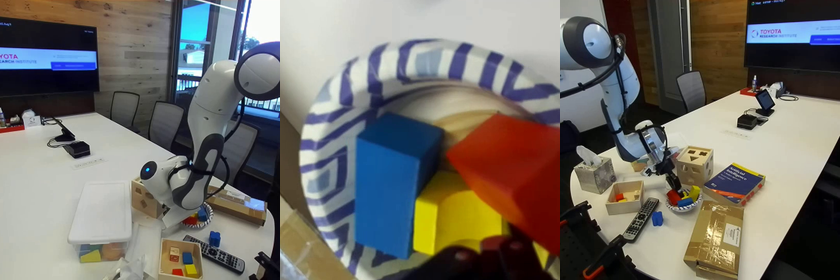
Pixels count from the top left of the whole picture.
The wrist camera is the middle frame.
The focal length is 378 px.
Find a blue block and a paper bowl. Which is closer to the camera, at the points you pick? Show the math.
Blue block: at (386, 194), depth ≈ 15.2 cm
Paper bowl: at (424, 62), depth ≈ 11.3 cm
Comparison: 11.3 < 15.2
Closer to the camera: paper bowl
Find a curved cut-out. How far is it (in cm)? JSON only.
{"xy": [466, 219], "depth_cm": 15.2}
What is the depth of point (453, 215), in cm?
15.1
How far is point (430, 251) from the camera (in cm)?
15.5
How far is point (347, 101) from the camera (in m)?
0.130
